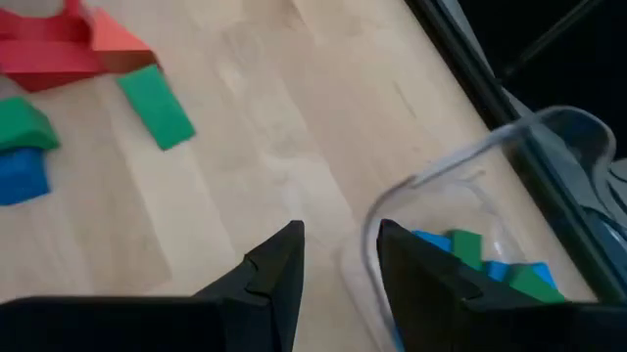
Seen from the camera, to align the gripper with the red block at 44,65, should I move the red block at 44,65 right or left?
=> Right
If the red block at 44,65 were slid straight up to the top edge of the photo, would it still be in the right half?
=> No
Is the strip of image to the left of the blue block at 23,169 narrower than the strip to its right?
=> Yes
